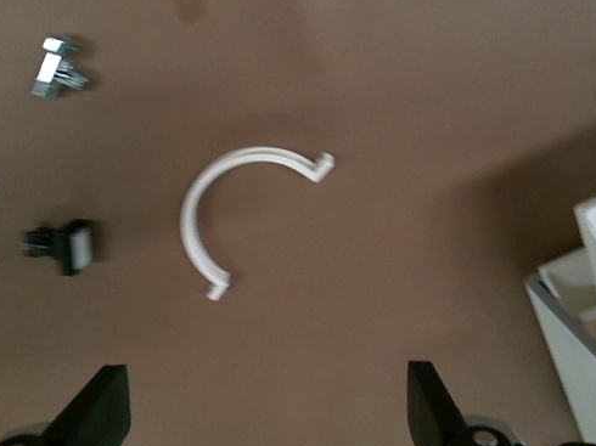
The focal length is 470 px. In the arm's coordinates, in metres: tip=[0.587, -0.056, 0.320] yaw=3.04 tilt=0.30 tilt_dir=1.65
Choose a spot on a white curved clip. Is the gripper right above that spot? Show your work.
White curved clip: pixel (191, 216)
Where the gripper would land: (271, 135)
Gap right in the image ≈ -0.084 m
Gap up in the image ≈ -0.079 m
Image right, in the arm's axes = (cos(yaw), sin(yaw)) = (cos(3.04), sin(3.04)) = (-0.995, 0.101)
Image up, in the arm's axes = (-sin(yaw), cos(yaw)) = (-0.101, -0.995)
Move = gap right * image right + gap up * image up = -0.084 * (-0.995, 0.101) + (-0.079) * (-0.101, -0.995) = (0.092, 0.070) m
Goal = tip + move = (0.587, -0.056) + (0.092, 0.070) = (0.679, 0.014) m
Distance to move = sqrt(0.092^2 + 0.070^2) = 0.116 m
Lined up (within 0.02 m)? 0.116 >= 0.02, so no
